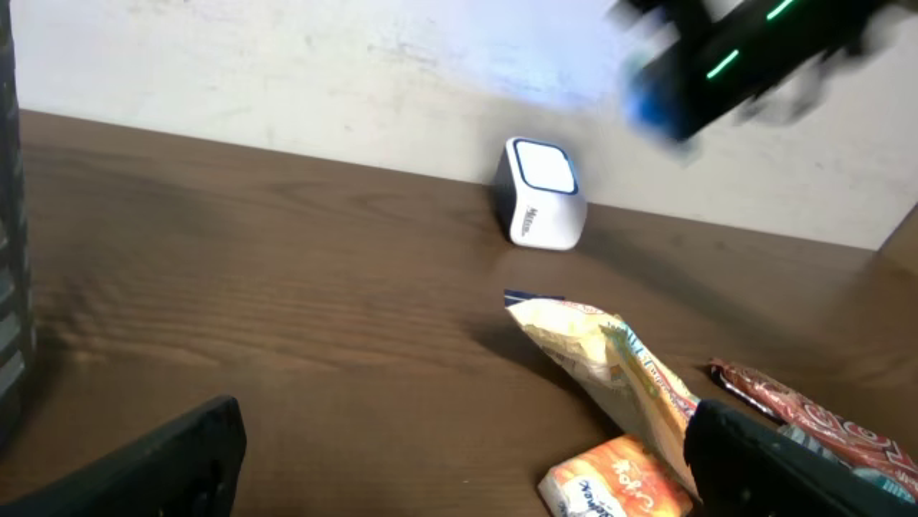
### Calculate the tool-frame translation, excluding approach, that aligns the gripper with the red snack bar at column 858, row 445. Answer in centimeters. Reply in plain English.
The gripper should go 31.1 cm to the right and 21.8 cm down.

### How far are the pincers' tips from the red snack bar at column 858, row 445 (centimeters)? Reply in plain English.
42.4 cm away.

